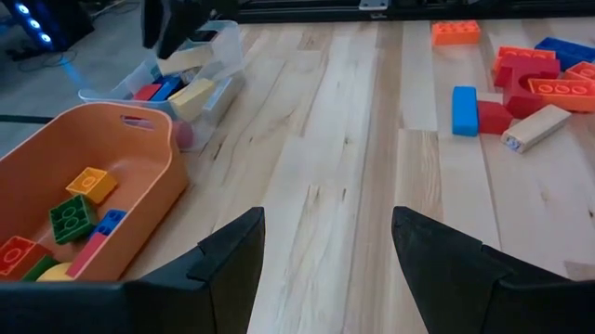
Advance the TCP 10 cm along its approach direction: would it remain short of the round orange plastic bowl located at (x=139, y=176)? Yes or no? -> Yes.
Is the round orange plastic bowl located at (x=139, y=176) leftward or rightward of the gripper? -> The round orange plastic bowl located at (x=139, y=176)? left.
